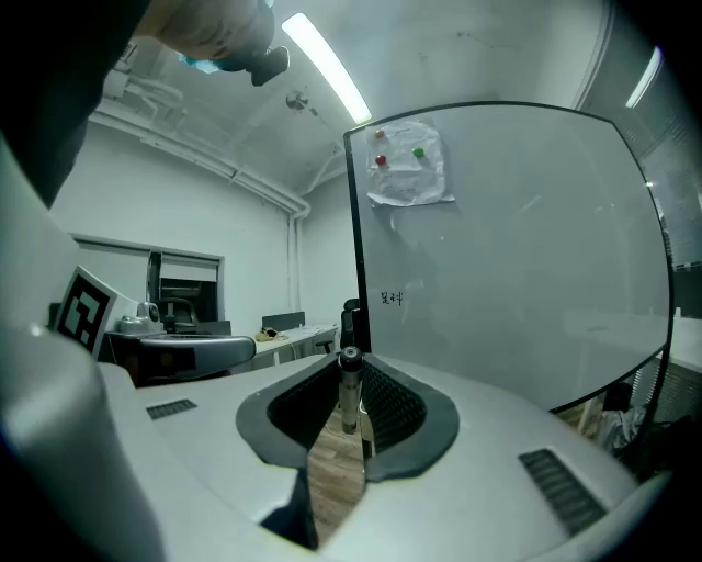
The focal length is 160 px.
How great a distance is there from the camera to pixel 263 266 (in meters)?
2.270

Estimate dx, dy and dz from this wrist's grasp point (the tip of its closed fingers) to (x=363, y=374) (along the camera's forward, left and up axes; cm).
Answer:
(-0.7, -1.5, -1.0)

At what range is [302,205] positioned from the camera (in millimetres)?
2676

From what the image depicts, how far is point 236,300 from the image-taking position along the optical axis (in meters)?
1.838

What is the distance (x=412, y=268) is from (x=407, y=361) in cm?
21.0

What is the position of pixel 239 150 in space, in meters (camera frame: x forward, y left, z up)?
(1.867, 1.686, 1.921)

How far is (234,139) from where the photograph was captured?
166.9 centimetres

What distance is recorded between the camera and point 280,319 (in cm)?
223.0

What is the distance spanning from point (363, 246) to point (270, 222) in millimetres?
2576

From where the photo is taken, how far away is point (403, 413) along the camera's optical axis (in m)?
0.064

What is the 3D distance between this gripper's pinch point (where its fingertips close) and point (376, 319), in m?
0.282

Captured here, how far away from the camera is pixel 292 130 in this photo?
6.017ft

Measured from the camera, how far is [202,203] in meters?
1.536

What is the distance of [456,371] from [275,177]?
3427 mm

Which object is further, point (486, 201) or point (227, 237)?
point (227, 237)

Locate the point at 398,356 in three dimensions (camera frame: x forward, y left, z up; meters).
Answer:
(0.349, -0.107, -0.177)

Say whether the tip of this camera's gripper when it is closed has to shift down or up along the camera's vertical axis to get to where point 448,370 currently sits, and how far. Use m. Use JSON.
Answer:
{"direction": "down", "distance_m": 0.149}

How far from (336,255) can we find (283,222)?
44.24 inches

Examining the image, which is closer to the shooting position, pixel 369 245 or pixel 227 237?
pixel 369 245

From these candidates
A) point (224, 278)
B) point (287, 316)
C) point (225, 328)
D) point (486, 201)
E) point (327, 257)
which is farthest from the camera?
point (327, 257)

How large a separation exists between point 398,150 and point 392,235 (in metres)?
0.247

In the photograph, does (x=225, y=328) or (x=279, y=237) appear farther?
(x=279, y=237)

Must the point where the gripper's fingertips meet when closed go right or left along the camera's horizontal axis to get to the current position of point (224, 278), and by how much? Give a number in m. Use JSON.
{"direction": "left", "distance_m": 1.544}

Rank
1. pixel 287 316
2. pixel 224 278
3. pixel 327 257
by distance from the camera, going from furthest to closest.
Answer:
pixel 327 257
pixel 287 316
pixel 224 278

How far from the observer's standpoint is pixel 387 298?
1.214ft

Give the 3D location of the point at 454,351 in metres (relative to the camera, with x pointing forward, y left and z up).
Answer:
(0.305, -0.220, -0.158)

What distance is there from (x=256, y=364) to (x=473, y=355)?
2.293 metres
